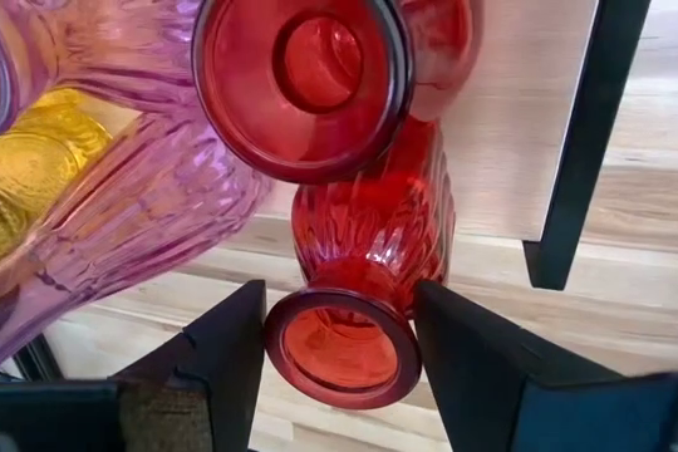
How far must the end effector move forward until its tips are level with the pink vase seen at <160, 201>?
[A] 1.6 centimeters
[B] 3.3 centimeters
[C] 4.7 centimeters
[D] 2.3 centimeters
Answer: C
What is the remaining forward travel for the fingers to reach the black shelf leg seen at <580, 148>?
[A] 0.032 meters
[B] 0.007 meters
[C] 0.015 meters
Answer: A
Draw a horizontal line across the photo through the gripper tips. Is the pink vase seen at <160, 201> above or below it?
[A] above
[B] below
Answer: A
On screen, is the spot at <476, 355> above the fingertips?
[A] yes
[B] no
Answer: B
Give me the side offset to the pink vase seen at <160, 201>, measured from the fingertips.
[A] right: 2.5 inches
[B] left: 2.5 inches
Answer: B
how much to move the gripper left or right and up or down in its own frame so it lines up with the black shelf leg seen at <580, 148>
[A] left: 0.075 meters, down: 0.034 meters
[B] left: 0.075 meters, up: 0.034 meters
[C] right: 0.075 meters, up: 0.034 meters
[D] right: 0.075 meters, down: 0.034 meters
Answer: C
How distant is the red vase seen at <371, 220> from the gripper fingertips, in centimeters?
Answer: 2.2 centimeters
